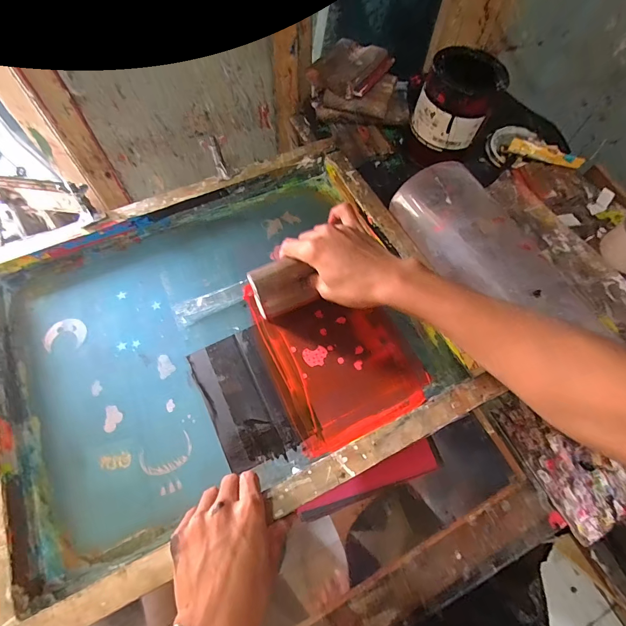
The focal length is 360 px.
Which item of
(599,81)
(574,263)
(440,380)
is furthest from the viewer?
(599,81)

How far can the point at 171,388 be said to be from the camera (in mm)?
432

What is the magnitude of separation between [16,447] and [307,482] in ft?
1.04

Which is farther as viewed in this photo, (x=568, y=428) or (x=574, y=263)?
(x=574, y=263)

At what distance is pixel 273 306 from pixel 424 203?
0.778 feet

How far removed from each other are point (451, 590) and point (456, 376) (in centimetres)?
21.8

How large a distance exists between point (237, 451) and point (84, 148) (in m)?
0.50

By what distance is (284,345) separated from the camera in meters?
0.46

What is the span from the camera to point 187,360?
449 millimetres

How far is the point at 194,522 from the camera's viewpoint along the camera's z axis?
28.5 cm

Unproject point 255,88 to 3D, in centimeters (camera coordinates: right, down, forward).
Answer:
(-9.4, -36.4, 58.7)

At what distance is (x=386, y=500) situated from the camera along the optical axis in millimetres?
444

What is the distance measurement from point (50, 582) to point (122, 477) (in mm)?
102

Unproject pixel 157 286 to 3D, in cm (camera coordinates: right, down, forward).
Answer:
(-21.4, -3.6, 49.7)

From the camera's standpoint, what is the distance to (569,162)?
574 millimetres

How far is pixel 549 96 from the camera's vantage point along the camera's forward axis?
853 mm

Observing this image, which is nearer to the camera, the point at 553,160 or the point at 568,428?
the point at 568,428

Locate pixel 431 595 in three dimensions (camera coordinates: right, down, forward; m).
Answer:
(0.117, 0.278, 0.355)

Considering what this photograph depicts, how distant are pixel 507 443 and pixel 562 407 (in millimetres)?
158

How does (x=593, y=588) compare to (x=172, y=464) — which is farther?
(x=593, y=588)

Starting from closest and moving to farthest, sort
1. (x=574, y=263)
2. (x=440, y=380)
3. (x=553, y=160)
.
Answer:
(x=440, y=380)
(x=574, y=263)
(x=553, y=160)

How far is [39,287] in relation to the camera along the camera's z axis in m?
0.48

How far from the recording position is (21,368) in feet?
1.44
